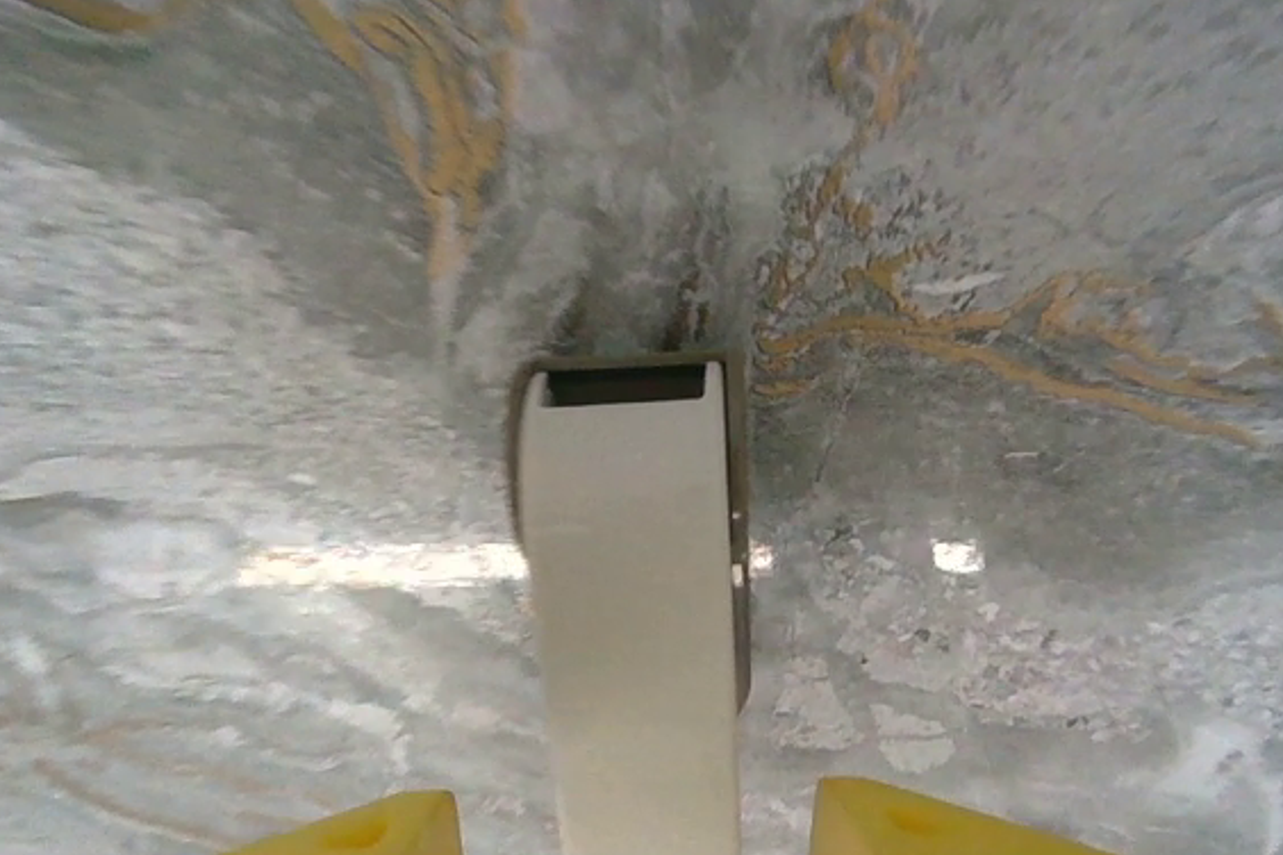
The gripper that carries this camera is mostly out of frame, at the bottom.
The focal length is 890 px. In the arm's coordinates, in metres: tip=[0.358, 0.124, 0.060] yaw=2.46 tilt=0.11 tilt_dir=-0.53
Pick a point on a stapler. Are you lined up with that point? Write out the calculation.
Stapler: at (628, 649)
Going straight down, the gripper lands at: (643, 770)
Offset right in the picture ≈ -0.001 m
Offset up in the picture ≈ 0.014 m
Picture right, in the arm's axes = (cos(yaw), sin(yaw)) = (cos(2.46), sin(2.46)) = (-0.777, 0.630)
Picture up, in the arm's axes = (-sin(yaw), cos(yaw)) = (-0.630, -0.777)
Move = offset right × picture right + offset up × picture up = -0.001 × (-0.777, 0.630) + 0.014 × (-0.630, -0.777) = (-0.008, -0.012) m
New position = tip + move = (0.358, 0.124) + (-0.008, -0.012) = (0.350, 0.112) m
Length of the move = √((-0.008)² + (-0.012)²) = 0.014 m
Lined up (within 0.02 m)? 0.014 < 0.02, so yes
